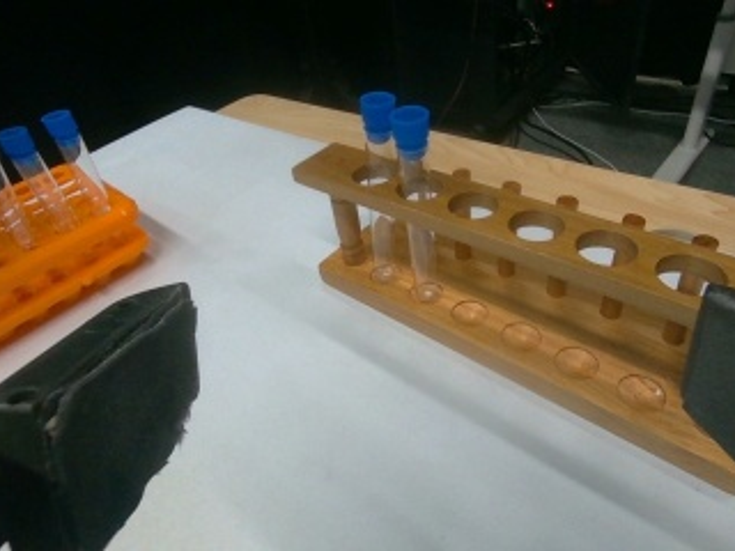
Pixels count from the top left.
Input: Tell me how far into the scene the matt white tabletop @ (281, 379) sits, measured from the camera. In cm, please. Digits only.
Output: 27.4
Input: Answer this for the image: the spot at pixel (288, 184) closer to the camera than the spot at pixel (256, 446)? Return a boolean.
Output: False
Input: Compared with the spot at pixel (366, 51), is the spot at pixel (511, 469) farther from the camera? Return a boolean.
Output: False
